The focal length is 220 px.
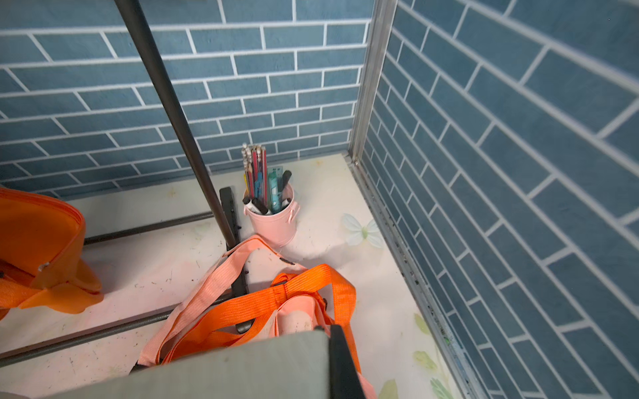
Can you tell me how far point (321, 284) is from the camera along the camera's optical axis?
0.406m

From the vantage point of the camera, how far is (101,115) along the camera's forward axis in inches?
17.86

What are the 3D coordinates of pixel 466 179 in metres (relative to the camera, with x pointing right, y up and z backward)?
(0.232, 0.041, -0.361)

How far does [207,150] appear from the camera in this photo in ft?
1.910

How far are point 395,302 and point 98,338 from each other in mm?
528

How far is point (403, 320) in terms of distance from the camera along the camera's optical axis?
1.412 feet

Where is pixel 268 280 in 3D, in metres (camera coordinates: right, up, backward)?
(-0.110, -0.139, -0.452)

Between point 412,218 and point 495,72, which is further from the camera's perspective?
point 412,218

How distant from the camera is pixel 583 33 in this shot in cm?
20.6

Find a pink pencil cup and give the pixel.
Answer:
[273, 214]

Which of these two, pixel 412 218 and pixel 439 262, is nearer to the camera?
pixel 439 262

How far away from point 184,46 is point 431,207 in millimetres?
554

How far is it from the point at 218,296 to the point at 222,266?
49 mm

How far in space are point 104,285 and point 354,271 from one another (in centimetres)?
48.9

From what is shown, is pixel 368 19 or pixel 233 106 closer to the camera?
pixel 368 19

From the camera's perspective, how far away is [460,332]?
1.419 ft

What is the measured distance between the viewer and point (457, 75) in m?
0.346

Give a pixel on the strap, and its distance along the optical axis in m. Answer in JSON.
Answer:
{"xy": [258, 302], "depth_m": 0.396}

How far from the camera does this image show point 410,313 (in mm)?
438
